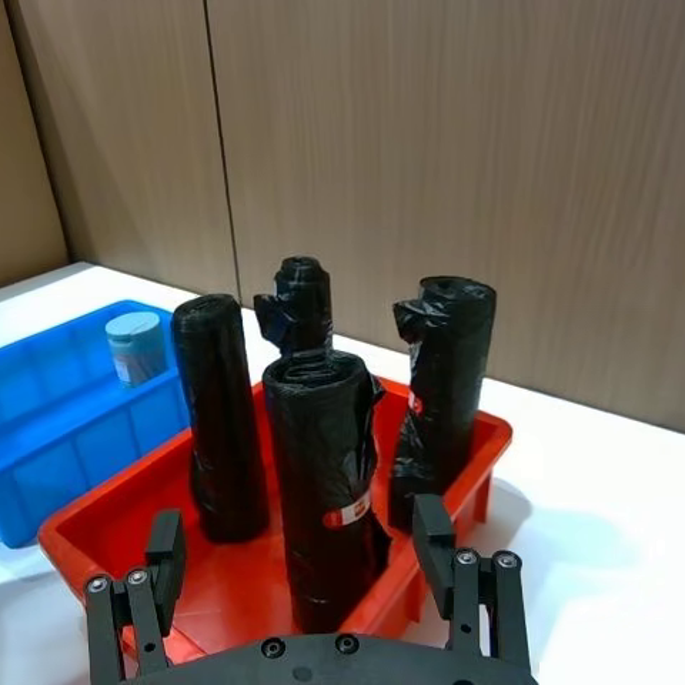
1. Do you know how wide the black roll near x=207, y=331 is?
38 millimeters
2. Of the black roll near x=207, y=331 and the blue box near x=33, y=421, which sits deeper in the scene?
The blue box
